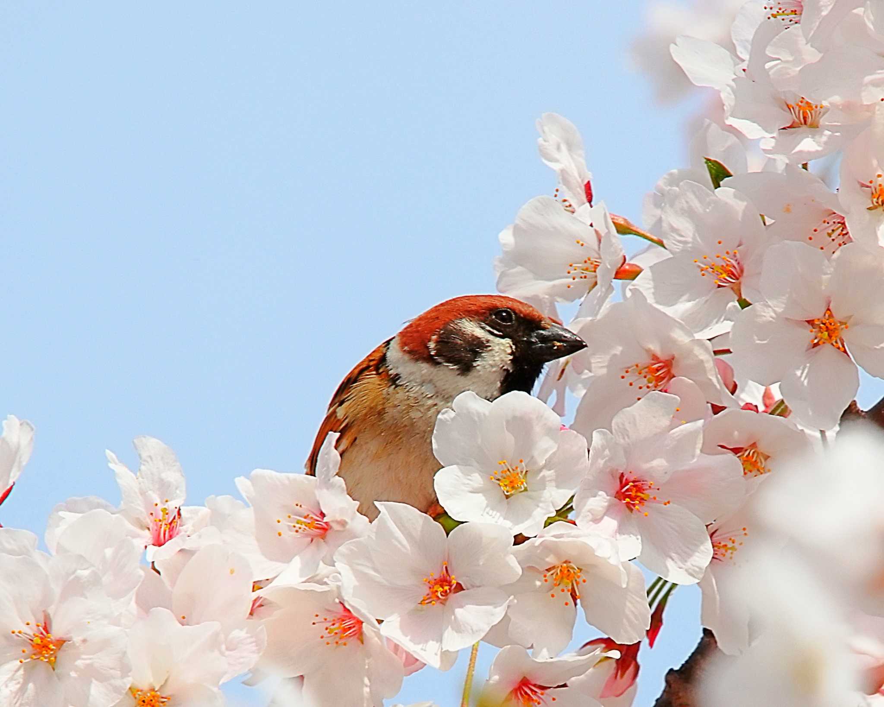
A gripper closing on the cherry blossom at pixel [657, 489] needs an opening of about 32 mm.
